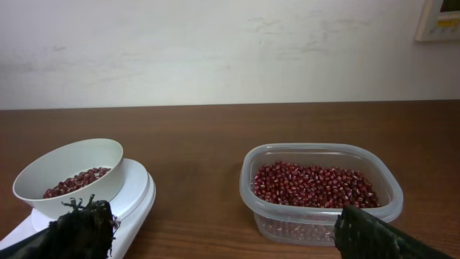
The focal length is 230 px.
Operator: How far is the bowl at (88, 154) beyond where the jaws currently end, along the gripper axis?
Robot: 222 mm from the fingertips.
Operator: How far left or right should I steer the arm to line up with the bowl at (88, 154)?
Robot: Probably 206 mm left.
